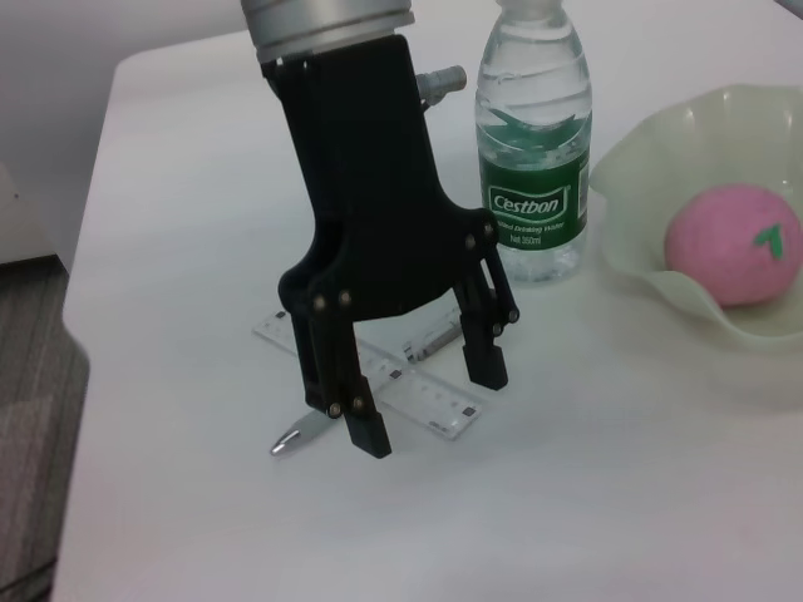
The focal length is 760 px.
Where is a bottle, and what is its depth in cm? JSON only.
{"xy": [532, 138], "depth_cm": 37.7}
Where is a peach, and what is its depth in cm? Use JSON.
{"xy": [732, 248], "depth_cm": 37.5}
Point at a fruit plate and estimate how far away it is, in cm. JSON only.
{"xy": [653, 226], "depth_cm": 43.0}
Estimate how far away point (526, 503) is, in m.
0.340
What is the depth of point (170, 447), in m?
0.389
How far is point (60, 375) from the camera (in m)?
1.500
